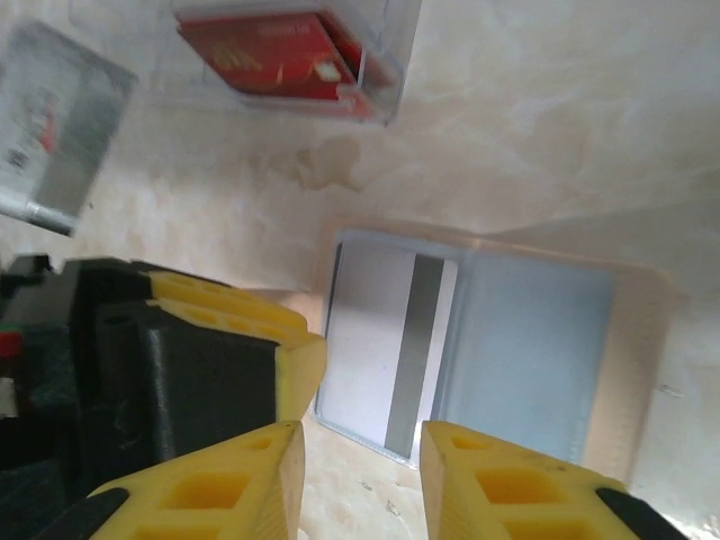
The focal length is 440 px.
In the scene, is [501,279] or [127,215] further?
[127,215]

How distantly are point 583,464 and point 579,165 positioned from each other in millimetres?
108

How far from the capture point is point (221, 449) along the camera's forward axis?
0.076 metres

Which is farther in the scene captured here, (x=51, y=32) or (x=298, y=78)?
(x=298, y=78)

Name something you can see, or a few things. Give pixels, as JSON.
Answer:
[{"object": "silver card", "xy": [56, 124]}]

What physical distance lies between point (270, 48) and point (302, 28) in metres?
0.025

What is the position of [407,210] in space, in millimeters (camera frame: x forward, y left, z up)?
(196, -21, 28)

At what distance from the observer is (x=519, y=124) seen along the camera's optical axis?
0.169m

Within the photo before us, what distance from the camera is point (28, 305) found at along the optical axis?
110mm

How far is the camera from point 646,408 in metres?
0.149

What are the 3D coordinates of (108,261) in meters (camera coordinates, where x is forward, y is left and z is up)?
(0.152, 0.087, 0.005)

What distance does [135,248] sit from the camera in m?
0.315

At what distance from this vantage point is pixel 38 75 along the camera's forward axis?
0.308 feet

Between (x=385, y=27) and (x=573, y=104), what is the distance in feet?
0.300

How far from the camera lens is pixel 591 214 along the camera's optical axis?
157mm

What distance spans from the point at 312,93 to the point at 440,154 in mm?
67

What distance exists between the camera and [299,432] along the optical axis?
0.087 meters

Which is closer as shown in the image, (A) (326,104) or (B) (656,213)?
(B) (656,213)
